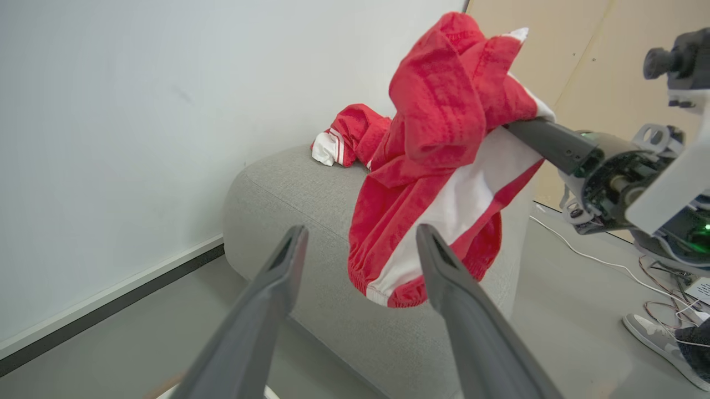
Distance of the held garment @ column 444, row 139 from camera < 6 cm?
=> No.
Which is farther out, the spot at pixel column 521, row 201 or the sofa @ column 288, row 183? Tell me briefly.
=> My answer is the spot at pixel column 521, row 201.
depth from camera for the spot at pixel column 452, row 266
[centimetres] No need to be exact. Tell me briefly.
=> Depth: 8 cm.
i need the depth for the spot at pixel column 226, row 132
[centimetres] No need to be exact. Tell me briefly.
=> It's 60 cm away.
